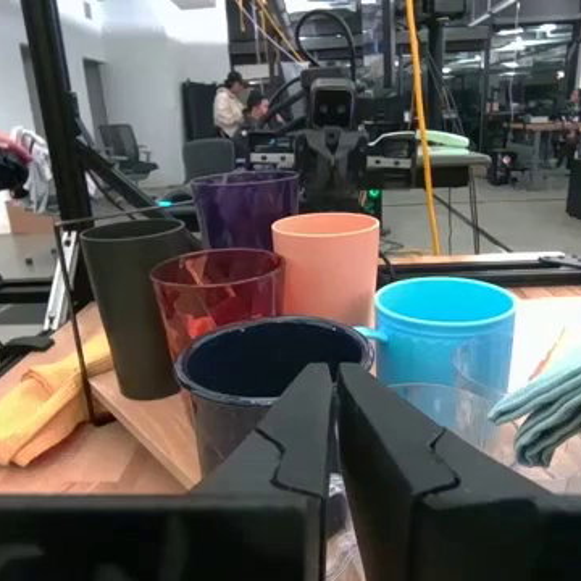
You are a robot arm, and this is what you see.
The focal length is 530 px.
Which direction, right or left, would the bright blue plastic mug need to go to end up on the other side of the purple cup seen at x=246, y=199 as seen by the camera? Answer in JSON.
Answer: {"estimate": "left"}
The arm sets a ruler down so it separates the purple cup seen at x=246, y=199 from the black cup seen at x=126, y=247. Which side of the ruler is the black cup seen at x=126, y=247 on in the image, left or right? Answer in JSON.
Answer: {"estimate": "left"}
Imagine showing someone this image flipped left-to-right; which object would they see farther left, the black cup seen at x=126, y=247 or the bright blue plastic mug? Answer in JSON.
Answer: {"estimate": "the bright blue plastic mug"}
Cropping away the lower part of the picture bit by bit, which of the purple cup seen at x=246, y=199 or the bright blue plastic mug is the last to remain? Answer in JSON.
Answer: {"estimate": "the purple cup"}
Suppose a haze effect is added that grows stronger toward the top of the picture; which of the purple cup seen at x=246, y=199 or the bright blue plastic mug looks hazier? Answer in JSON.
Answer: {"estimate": "the purple cup"}
